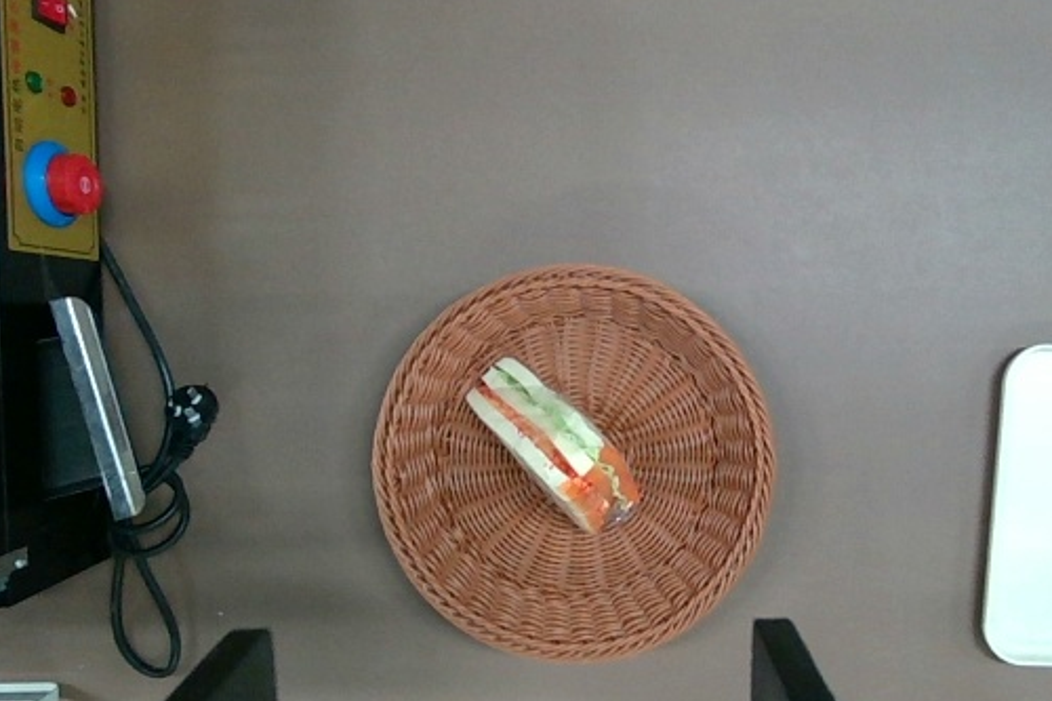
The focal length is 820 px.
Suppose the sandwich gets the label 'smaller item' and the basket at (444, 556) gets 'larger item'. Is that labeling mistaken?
no
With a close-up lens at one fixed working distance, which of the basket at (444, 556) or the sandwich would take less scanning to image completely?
the sandwich
